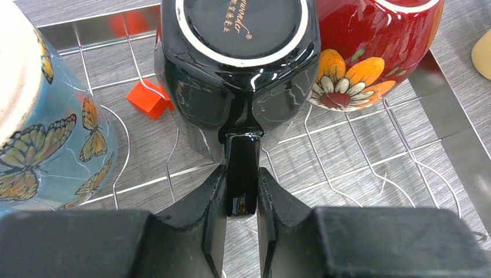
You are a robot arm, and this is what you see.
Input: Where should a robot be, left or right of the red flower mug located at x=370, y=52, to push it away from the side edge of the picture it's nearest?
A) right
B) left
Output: A) right
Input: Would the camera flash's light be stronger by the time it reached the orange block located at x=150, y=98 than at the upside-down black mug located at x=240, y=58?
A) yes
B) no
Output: B) no
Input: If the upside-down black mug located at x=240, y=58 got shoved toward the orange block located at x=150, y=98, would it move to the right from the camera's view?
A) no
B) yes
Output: A) no
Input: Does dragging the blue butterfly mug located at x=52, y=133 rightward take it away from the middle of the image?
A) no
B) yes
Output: A) no
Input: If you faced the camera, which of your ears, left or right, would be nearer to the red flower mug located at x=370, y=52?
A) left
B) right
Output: A) left
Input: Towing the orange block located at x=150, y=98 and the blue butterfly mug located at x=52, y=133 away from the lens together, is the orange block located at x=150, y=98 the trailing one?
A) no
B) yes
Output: A) no
